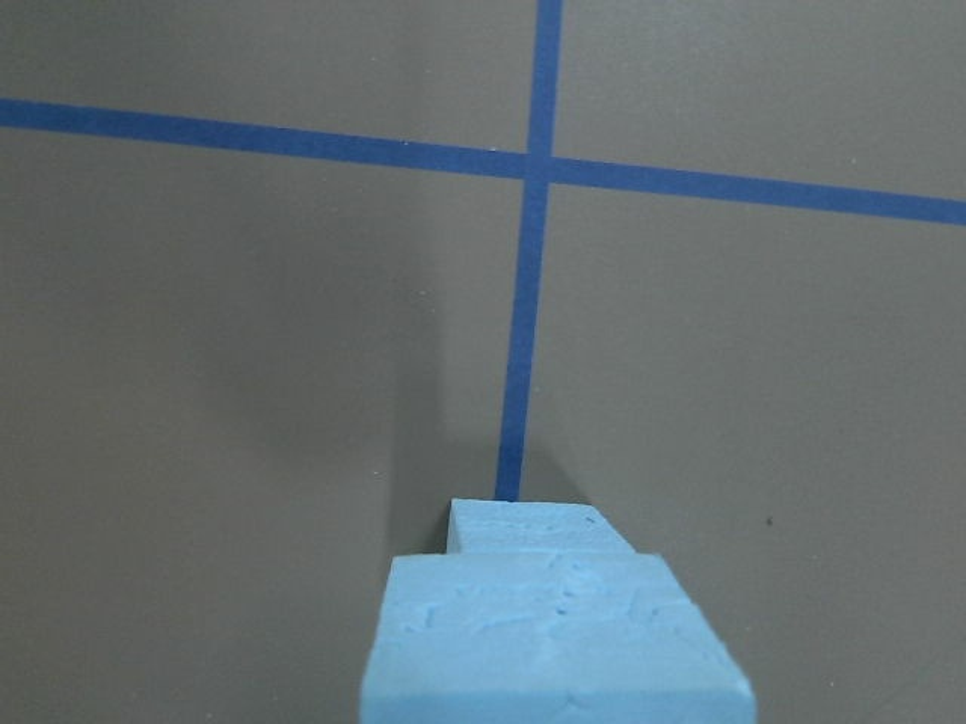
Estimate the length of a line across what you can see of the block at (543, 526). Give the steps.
Actual size ~ 5.9 cm
Opposite edges: (450, 526), (610, 526)
Size in pixels = 610 - 450 = 160 px
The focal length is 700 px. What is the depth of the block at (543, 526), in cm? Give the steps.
Distance from the camera = focal length * actual size / size in pixels = 700 * 5.9 / 160 = 25.8 cm
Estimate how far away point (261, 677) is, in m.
0.274
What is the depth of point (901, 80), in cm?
27.9
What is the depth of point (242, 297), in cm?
26.2
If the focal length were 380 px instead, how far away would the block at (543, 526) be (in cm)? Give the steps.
Distance from the camera = focal length * actual size / size in pixels = 380 * 5.9 / 160 = 14.0 cm
